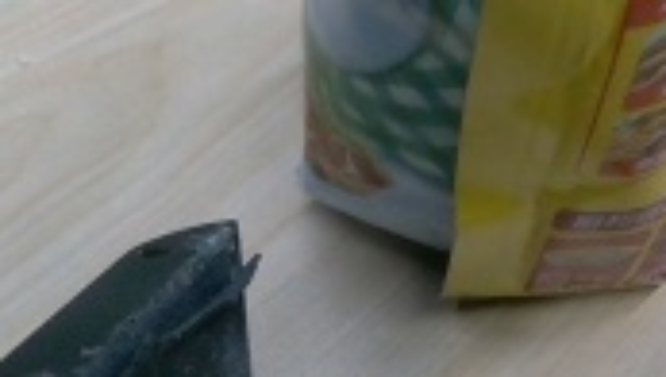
Estimate how far from the lens the spot at pixel (x=498, y=248) is. Tell me briefly.

Roughly 13.4cm from the viewpoint.

Estimate how far from the lens the spot at pixel (x=232, y=78) is. Tell me briefly.

The depth is 20.4cm.

Can you tell how far the spot at pixel (x=271, y=86) is from the camera? Tell me briefly.

Roughly 20.1cm.

